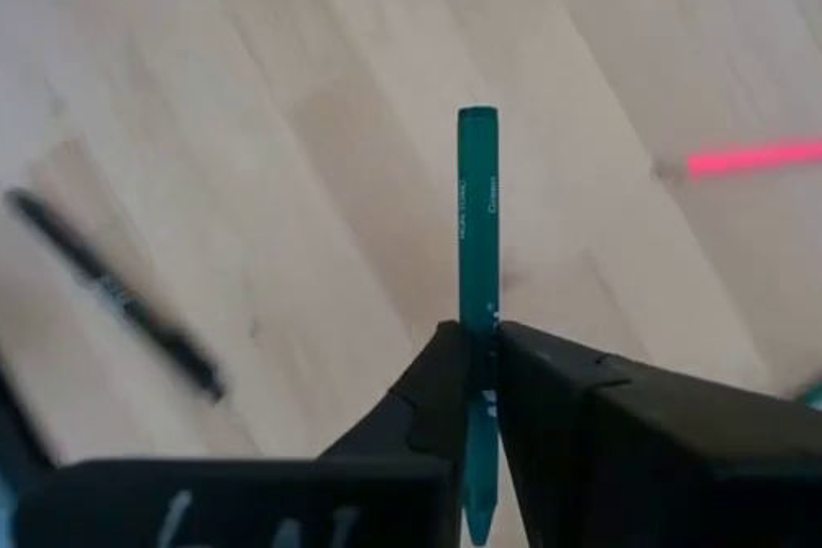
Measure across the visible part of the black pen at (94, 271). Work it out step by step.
True span ~ 14.7 cm
Edges: (8, 191), (224, 391)
Span in the image = sqrt((224 - 8)**2 + (391 - 191)**2) = 294 px
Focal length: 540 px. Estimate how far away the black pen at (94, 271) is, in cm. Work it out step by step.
Distance = focal length * true span / span in the image = 540 * 14.7 / 294 = 27.0 cm
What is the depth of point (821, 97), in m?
0.251
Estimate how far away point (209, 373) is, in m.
0.261
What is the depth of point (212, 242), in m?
0.263
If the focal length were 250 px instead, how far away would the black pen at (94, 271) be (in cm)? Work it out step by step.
Distance = focal length * true span / span in the image = 250 * 14.7 / 294 = 12.5 cm
